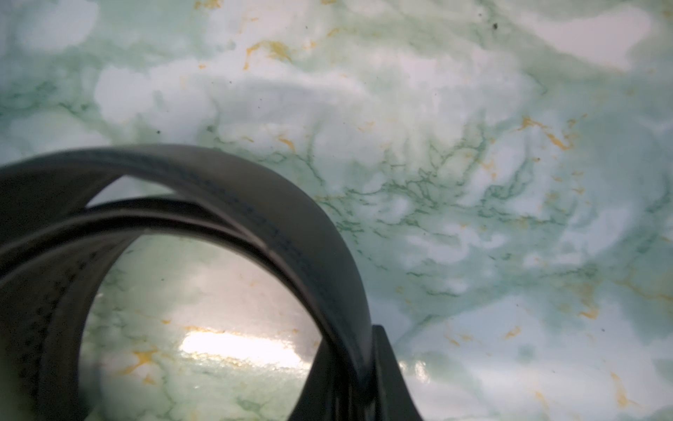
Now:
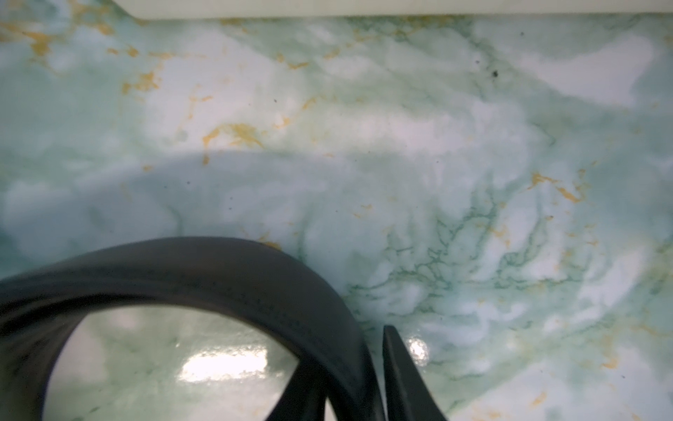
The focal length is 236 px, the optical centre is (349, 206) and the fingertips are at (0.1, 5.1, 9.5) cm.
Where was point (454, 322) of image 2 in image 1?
[436, 240]
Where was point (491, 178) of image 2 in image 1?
[483, 115]
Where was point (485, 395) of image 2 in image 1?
[459, 316]
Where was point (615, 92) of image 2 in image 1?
[610, 54]
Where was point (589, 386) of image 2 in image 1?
[565, 332]
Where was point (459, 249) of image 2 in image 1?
[448, 174]
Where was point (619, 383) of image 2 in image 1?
[598, 336]
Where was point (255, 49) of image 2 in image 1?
out of view
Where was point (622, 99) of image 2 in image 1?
[616, 62]
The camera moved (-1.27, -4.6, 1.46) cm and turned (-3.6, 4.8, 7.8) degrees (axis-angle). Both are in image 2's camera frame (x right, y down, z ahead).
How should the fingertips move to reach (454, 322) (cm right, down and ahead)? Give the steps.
Same point in image 1: (436, 240)
Lens distortion: small
Corrected for the turn = (436, 240) rotated by (3.6, -4.8, -7.8) degrees = (416, 214)
Disparity in y = 214 - 322 = -108 px
Pixels from centre = 214 - 206 = 8 px
Depth = (focal length * move down - pixels from centre * move ahead) / disparity = (236 * (-4.6) - 8 * 1.46) / (-108) = (-1085.6 - 11.68) / (-108) = -1097.28 / (-108) = 10.2 cm
Right of the camera ~ 4.5 cm
Down from the camera ~ 4.7 cm
From the fingertips = (right, down, depth) - fingertips = (4.5, 4.7, 10.2) - (0.1, 5.1, 9.5) = (4.4, -0.4, 0.7) cm
Would the fingertips close on that exact spot? maybe
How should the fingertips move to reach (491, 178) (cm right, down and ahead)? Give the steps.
Same point in image 1: (483, 115)
Lens distortion: small
Corrected for the turn = (483, 115) rotated by (3.6, -4.8, -7.8) degrees = (447, 86)
Disparity in y = 86 - 178 = -92 px
Pixels from centre = 86 - 206 = -120 px
Depth = (focal length * move down - pixels from centre * move ahead) / disparity = (236 * (-4.6) - (-120) * 1.46) / (-92) = (-1085.6 - (-175.2)) / (-92) = -910.4 / (-92) = 9.9 cm
Right of the camera = (x - centre x) * depth / focal length = (491 - 349) * 9.9 / 236 = 6.0 cm
Down from the camera = (y - centre y) * depth / focal length = (178 - 206) * 9.9 / 236 = -1.2 cm
From the fingertips = (right, down, depth) - fingertips = (6.0, -1.2, 9.9) - (0.1, 5.1, 9.5) = (5.9, -6.3, 0.4) cm
Would the fingertips close on that exact spot? no
